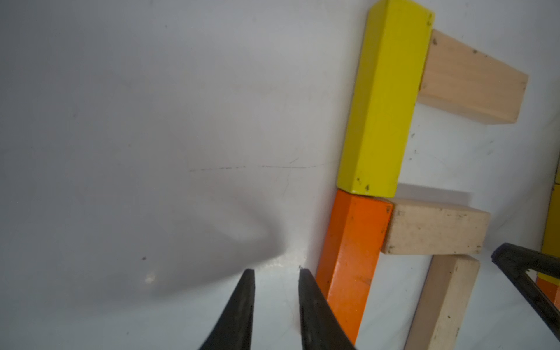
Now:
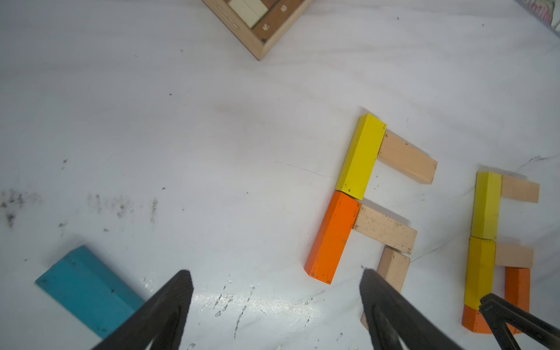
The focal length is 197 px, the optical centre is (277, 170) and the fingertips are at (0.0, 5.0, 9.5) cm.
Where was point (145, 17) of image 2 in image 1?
out of view
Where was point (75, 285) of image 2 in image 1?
out of view
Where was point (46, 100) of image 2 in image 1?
out of view
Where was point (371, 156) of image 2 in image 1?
[406, 100]
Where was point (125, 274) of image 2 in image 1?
out of view
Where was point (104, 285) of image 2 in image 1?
out of view
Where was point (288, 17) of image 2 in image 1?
out of view
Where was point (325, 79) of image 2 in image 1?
out of view
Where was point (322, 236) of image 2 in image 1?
[327, 286]
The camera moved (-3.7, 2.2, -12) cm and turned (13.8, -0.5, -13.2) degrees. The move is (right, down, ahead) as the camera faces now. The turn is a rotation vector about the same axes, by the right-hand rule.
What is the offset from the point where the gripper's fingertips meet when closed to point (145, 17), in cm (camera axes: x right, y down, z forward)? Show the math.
Match in image 1: out of view, so can't triangulate
Depth by eye ~ 17.7 cm
Right of the camera ~ -11.9 cm
Down from the camera ~ -12.9 cm
Offset = (right, down, depth) - fingertips = (-11.9, -12.9, 17.7) - (0.0, 5.0, 9.5) = (-11.9, -17.9, 8.2) cm
Is that point where the fingertips would close? no
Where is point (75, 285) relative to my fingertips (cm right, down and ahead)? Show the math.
Match in image 1: out of view, so can't triangulate
Depth by eye ~ 15.0 cm
Right of the camera ~ -15.5 cm
Down from the camera ~ 8.3 cm
Offset = (right, down, depth) - fingertips = (-15.5, 8.3, 15.0) - (0.0, 5.0, 9.5) = (-15.5, 3.3, 5.5) cm
Is that point where the fingertips would close? no
